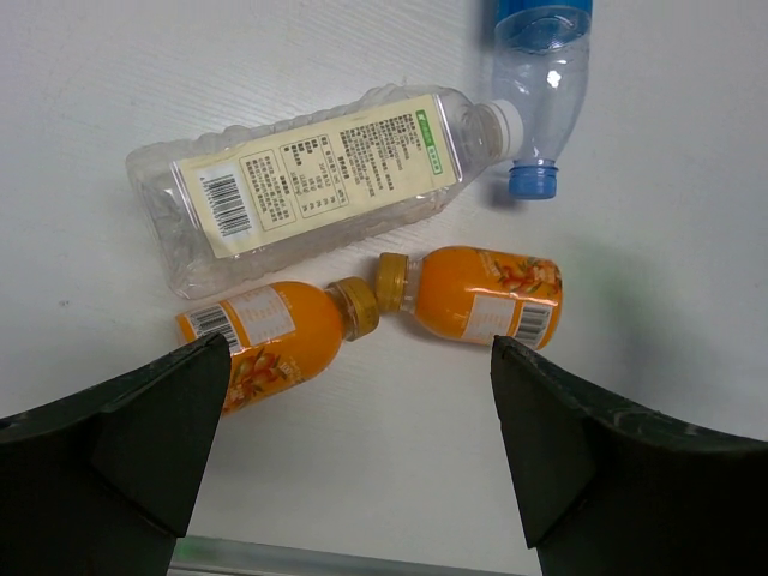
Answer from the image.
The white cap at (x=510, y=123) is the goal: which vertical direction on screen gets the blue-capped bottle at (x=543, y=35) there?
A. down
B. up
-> A
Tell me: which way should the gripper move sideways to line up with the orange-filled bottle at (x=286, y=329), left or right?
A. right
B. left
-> B
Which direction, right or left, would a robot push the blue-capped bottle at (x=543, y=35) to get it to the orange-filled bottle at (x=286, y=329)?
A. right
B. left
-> B
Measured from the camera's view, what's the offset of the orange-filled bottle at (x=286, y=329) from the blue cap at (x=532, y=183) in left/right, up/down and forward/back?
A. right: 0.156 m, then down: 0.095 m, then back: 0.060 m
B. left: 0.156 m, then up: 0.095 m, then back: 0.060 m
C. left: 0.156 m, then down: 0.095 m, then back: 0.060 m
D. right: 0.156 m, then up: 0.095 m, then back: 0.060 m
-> C
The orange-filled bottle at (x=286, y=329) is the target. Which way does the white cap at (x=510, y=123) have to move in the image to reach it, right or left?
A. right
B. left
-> B
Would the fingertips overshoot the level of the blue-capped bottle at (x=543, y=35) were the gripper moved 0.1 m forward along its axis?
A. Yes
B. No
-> B
